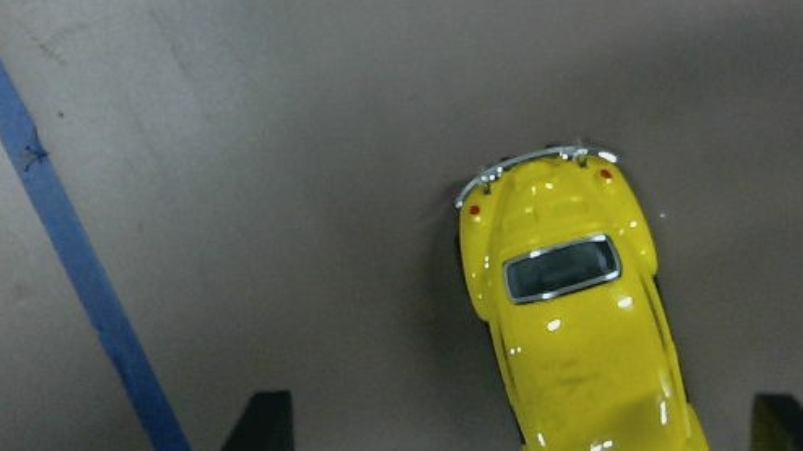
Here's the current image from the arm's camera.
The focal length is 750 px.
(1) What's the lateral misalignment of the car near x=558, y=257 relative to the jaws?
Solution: 1.1 cm right
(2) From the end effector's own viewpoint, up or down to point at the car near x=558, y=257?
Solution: up
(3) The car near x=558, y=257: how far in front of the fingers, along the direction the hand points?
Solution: approx. 1.3 cm
